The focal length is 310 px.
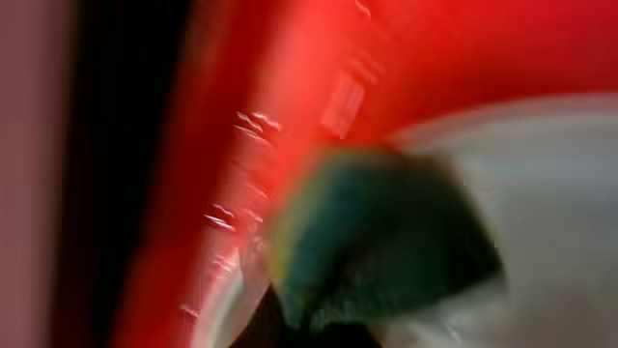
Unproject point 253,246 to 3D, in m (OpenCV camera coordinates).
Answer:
(-0.018, 0.023, 0.102)

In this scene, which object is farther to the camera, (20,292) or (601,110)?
(20,292)

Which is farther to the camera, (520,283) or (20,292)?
(20,292)

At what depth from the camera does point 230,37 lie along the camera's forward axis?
0.08m

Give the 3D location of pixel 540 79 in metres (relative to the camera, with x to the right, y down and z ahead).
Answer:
(0.060, -0.025, 0.080)

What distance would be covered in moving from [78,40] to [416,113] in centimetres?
10.0

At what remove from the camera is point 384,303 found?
10.0cm

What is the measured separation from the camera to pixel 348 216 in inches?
3.84

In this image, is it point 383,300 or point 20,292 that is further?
point 20,292

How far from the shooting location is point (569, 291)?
0.303 ft

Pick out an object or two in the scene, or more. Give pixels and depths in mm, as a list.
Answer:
- plate (550,193): 87 mm

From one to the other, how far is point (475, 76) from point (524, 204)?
3.9cm

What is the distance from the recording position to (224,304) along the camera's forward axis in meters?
0.11

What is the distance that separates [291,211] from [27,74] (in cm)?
9.3

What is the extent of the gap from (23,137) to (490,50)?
0.15m

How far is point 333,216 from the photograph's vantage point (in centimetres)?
9.8

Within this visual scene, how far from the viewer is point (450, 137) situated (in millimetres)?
88

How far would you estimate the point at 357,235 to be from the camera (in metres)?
0.10
